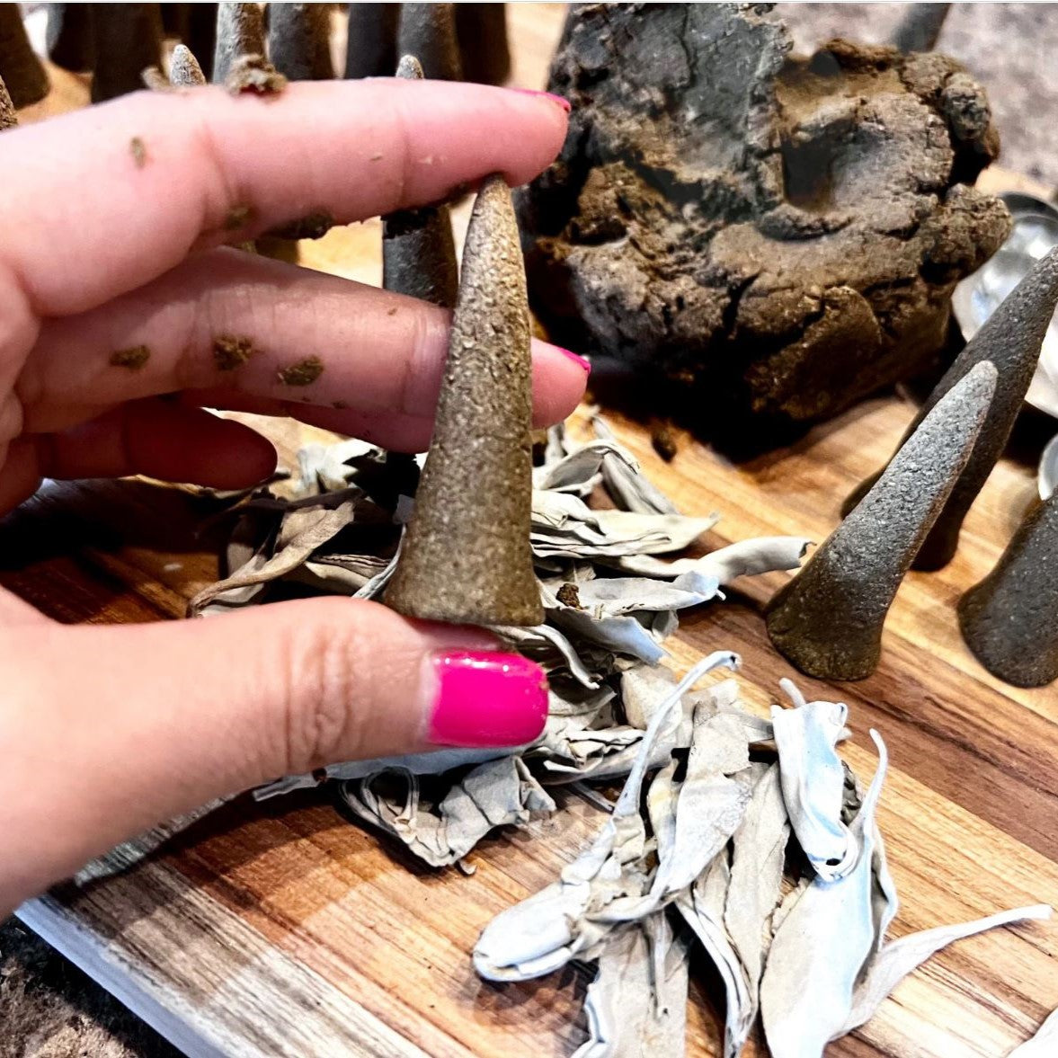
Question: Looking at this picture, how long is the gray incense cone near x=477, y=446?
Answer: 5.5 centimetres, roughly.

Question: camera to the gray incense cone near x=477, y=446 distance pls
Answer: The depth is 18.1 centimetres.

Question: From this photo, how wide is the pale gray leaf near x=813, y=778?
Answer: I'd estimate 0.8 centimetres.

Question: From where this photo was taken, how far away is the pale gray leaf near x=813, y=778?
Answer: Approximately 20.2 centimetres.

